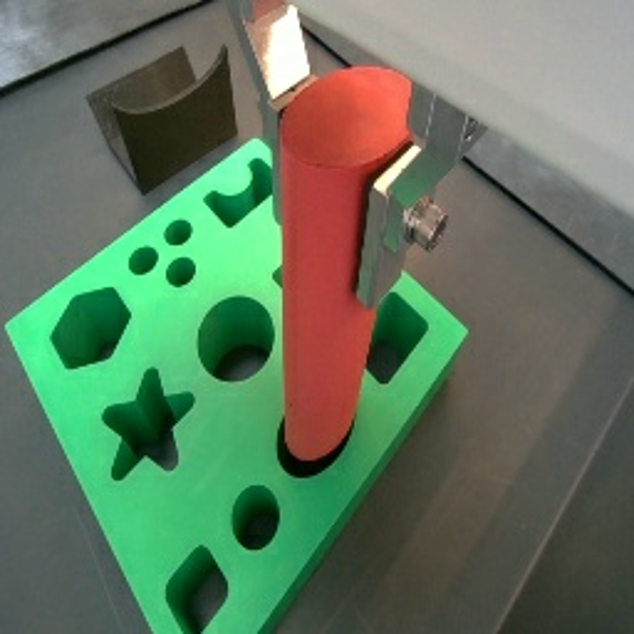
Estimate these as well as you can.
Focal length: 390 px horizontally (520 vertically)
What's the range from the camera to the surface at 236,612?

roughly 0.191 m

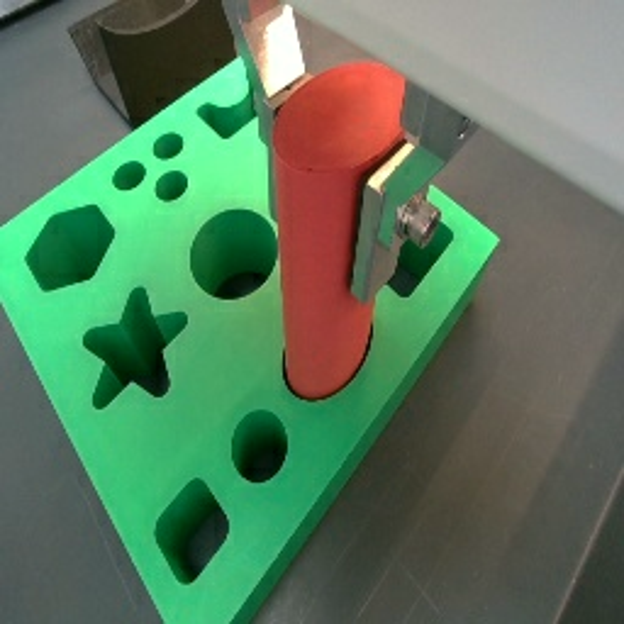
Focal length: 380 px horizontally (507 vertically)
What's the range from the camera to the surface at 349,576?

roughly 0.198 m

